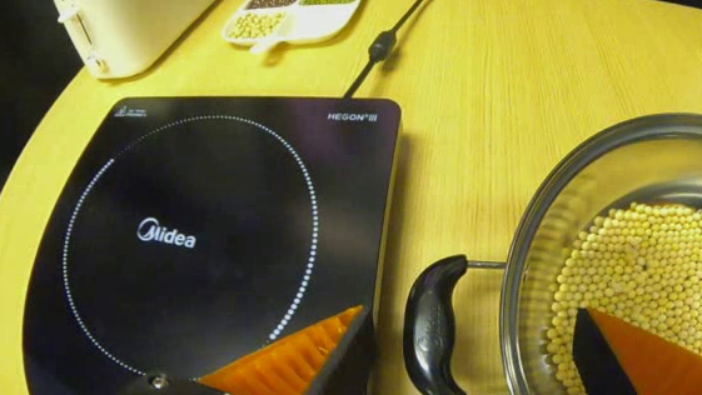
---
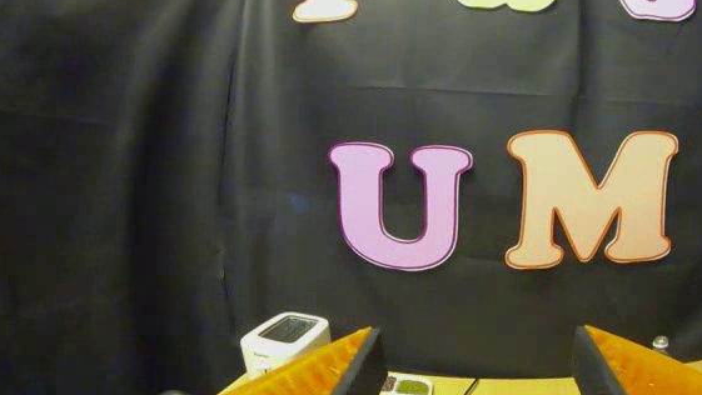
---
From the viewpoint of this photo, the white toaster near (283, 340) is 73 cm away.
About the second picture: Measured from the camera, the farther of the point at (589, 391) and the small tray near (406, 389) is the small tray near (406, 389).
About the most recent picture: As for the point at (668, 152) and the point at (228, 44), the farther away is the point at (228, 44).
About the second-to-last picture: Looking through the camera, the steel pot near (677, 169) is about 19 cm away.
